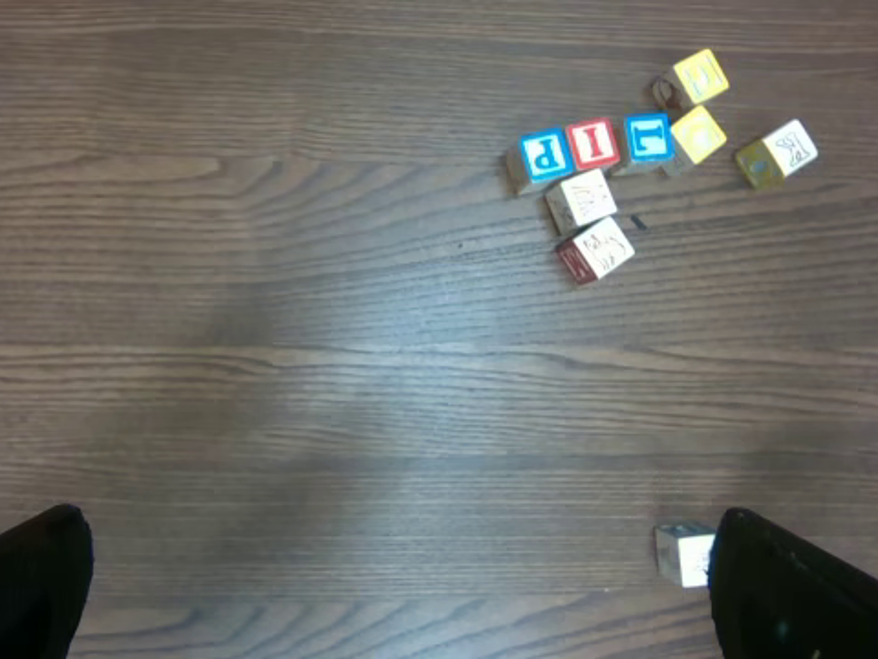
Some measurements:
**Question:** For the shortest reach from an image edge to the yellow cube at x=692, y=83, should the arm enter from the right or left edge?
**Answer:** right

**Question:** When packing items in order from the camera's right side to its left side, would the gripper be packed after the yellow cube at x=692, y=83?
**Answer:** yes

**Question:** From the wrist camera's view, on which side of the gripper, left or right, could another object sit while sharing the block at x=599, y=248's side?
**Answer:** right

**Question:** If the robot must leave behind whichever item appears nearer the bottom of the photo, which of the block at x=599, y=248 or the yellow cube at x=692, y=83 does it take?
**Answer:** the yellow cube

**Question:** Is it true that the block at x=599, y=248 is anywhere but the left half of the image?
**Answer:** yes

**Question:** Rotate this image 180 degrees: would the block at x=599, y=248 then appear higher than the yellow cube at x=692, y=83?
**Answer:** yes

